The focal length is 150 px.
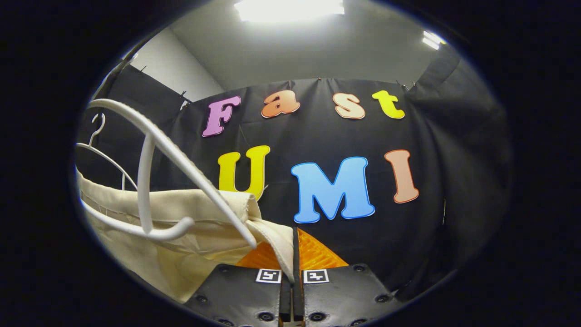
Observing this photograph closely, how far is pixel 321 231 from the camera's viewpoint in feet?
1.733

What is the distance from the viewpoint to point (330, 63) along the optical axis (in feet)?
5.089

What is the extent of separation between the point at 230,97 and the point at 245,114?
10.03 inches

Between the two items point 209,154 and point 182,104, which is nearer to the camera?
point 209,154

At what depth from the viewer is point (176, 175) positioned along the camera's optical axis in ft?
2.139

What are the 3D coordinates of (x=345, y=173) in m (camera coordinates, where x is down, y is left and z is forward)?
(0.032, -0.228, 0.583)

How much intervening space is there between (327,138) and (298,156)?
165 mm

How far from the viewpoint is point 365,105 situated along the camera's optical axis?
0.689 metres

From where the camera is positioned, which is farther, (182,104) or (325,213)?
(182,104)

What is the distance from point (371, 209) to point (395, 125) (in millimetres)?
526

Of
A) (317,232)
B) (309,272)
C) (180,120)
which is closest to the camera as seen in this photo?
(309,272)

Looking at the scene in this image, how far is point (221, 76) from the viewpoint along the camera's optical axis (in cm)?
170.1

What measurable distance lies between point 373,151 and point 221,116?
0.891 m

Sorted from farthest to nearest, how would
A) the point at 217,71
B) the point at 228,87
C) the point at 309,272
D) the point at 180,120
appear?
1. the point at 228,87
2. the point at 217,71
3. the point at 180,120
4. the point at 309,272

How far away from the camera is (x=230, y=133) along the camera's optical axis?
0.737 metres

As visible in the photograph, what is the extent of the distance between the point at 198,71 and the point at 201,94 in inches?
18.77

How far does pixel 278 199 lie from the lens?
23.40 inches

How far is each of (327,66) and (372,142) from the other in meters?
1.849

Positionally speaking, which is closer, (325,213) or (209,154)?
(325,213)

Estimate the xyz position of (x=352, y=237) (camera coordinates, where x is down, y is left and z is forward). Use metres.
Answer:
(0.332, -0.251, 0.500)

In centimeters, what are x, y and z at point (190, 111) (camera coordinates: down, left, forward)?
(-48.1, 77.6, 85.0)

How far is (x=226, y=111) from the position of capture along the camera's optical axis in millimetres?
795

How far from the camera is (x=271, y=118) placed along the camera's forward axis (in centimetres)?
73.1
